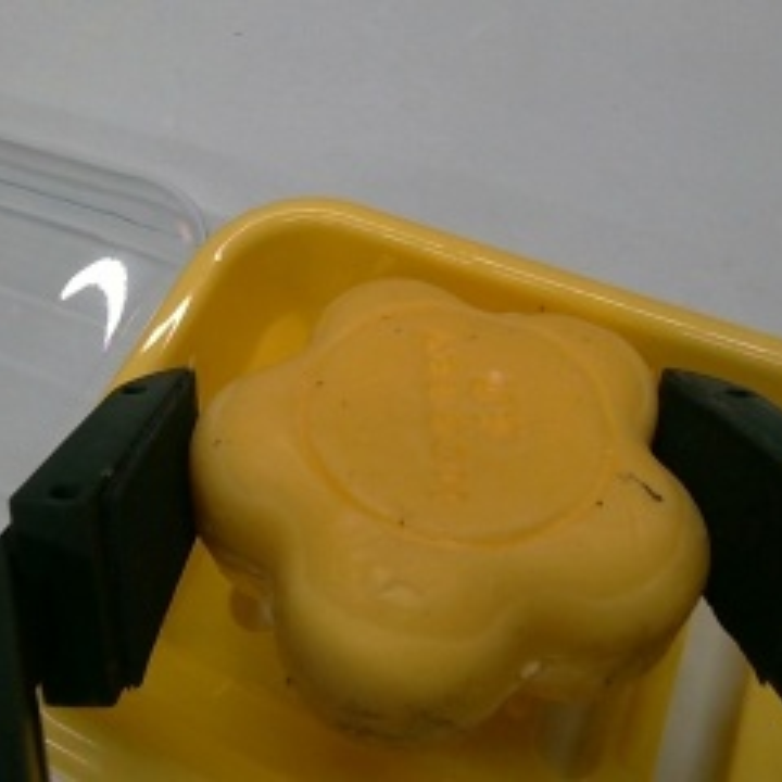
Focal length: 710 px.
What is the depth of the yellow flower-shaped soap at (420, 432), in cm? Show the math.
Physical size ≈ 5.2 cm
Opposite edges: (371, 285), (509, 699)
Size in the image = √((509 − 371)² + (699 − 285)²) = 436 px
Distance = focal length × physical size / size in the image = 710 × 5.2 / 436 = 8.5 cm
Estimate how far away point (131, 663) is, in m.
0.071
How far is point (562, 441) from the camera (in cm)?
7.5
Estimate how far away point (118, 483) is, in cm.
6.9
